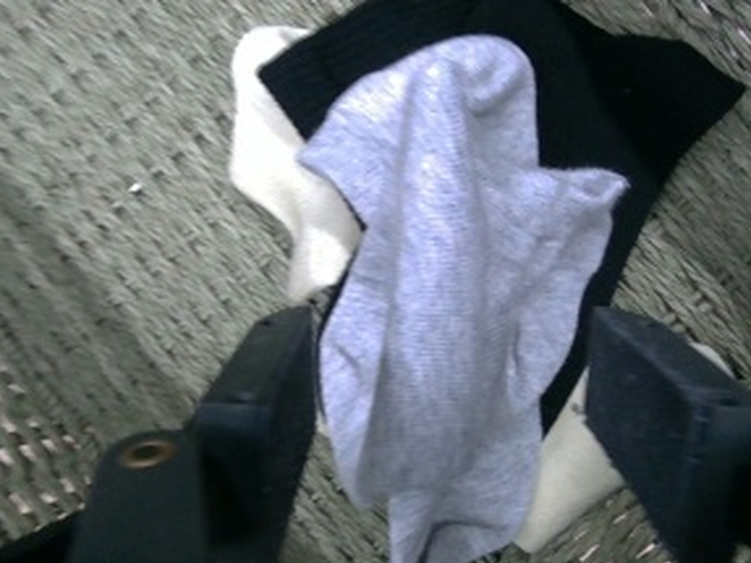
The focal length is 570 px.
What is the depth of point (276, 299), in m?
0.203
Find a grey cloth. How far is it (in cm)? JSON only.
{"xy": [446, 336], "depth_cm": 13.6}
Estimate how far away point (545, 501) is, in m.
0.175
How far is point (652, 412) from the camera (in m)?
0.081
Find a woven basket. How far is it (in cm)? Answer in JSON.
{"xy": [66, 257], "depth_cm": 20.8}
